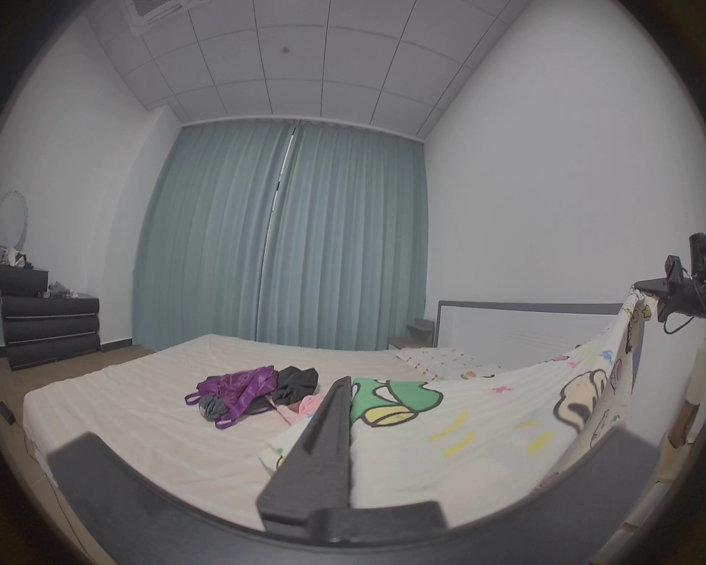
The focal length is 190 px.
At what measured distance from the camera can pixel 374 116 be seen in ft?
5.861

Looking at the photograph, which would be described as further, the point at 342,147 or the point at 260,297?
the point at 342,147

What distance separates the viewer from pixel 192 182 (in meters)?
1.611

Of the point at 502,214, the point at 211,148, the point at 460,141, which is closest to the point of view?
the point at 502,214

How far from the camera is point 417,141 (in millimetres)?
2071

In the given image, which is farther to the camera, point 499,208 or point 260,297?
point 260,297

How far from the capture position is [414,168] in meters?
2.020

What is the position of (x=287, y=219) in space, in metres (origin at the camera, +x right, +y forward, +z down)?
(-0.622, 1.747, -0.616)

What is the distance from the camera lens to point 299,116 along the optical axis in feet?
5.917

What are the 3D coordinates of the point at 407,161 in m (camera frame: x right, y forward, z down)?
(0.680, 2.014, -1.465)

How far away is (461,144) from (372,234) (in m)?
1.223

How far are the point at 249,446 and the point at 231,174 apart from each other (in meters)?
2.314

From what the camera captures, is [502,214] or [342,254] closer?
[502,214]

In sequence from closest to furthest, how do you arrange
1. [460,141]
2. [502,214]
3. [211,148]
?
[502,214]
[460,141]
[211,148]

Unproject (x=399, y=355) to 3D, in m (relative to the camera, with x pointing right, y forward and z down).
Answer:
(0.340, 1.293, 0.521)

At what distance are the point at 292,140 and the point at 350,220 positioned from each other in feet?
3.954

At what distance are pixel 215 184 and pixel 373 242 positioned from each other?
6.027 feet

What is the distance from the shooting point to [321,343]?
1.726 meters

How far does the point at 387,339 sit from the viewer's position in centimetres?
185.5

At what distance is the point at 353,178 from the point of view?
6.183ft

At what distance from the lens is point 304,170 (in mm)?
1807

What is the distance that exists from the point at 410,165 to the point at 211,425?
8.821 feet

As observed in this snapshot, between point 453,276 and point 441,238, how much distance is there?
17.33 inches
